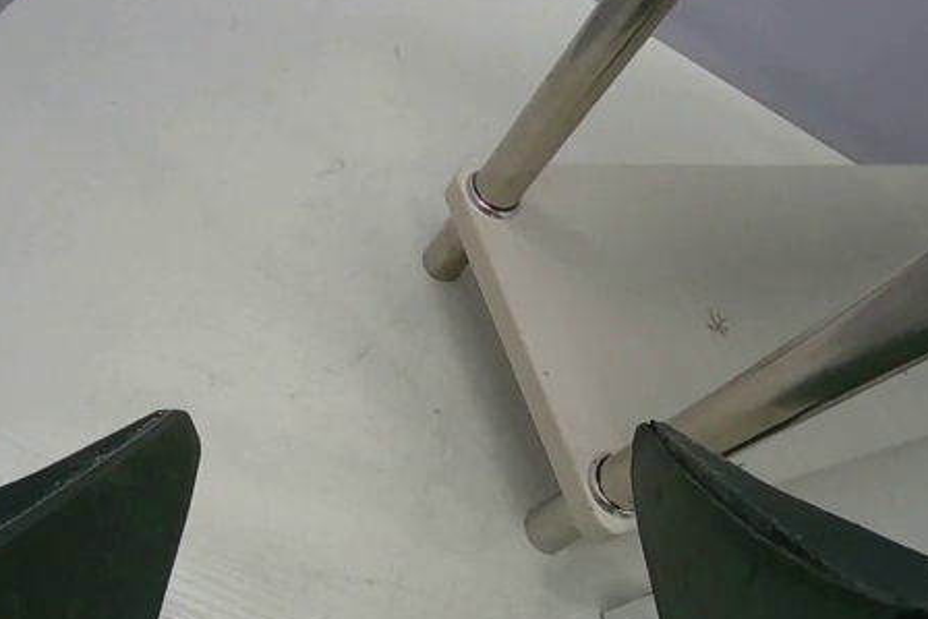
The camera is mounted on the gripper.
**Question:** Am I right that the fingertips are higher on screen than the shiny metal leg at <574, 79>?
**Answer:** No.

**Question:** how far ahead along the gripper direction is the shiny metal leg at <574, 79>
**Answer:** 21.9 cm along the approach axis.

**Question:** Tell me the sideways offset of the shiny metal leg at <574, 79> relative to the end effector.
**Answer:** I'd say 5.8 cm right.

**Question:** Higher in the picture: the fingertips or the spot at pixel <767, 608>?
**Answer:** The fingertips are higher in the picture.

